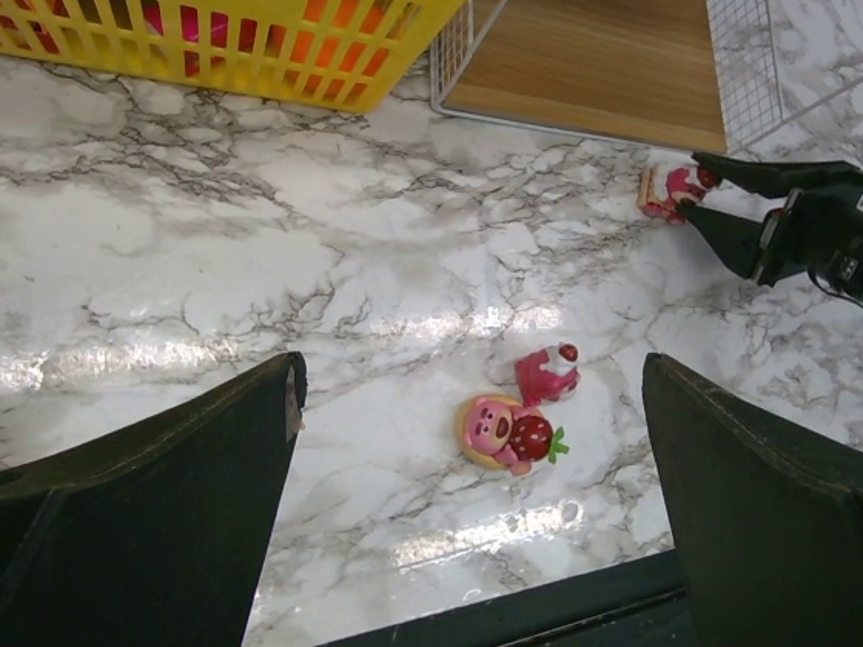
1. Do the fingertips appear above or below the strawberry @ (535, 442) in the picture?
Above
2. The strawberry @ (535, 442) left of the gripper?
No
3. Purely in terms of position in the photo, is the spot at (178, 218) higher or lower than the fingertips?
Higher
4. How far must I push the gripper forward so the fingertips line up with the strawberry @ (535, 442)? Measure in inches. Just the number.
3.9
